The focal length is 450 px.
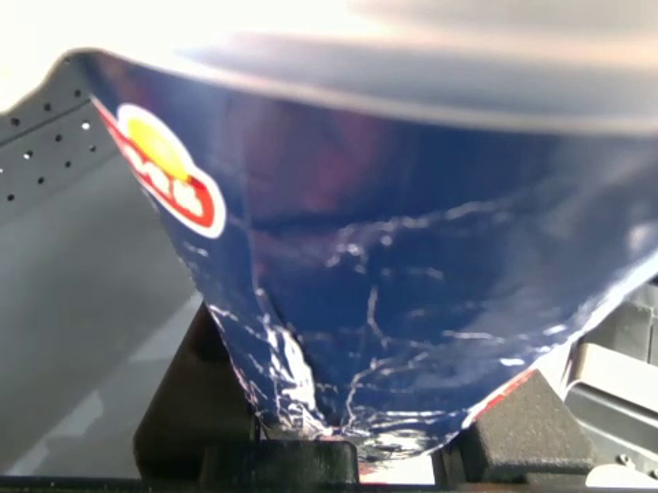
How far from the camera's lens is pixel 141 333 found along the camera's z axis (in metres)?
0.268

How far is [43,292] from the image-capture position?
0.273 meters

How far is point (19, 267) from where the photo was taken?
28.1 cm

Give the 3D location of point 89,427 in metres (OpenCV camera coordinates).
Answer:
(-0.125, 0.095, 0.226)

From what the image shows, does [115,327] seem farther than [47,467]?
Yes

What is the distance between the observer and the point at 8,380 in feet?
0.764

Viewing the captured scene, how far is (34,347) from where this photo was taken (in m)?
0.248

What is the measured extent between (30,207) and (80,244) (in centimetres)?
5.4

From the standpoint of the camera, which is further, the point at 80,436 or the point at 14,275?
the point at 14,275

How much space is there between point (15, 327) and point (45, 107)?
0.159m

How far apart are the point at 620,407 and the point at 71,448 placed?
1.543ft

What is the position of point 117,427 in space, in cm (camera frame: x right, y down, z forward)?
(-11.2, 9.6, 22.8)

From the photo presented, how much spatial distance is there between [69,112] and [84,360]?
188mm

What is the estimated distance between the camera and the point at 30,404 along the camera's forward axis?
0.746 feet

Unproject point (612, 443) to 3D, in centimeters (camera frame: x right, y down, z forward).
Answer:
(27.0, 18.8, 44.4)

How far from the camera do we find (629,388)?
45.4 centimetres

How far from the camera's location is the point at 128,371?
25.0 cm

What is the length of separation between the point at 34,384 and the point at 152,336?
0.219 feet

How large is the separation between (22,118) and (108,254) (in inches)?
4.32

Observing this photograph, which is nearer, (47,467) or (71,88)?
(47,467)

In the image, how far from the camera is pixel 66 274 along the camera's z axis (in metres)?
0.285
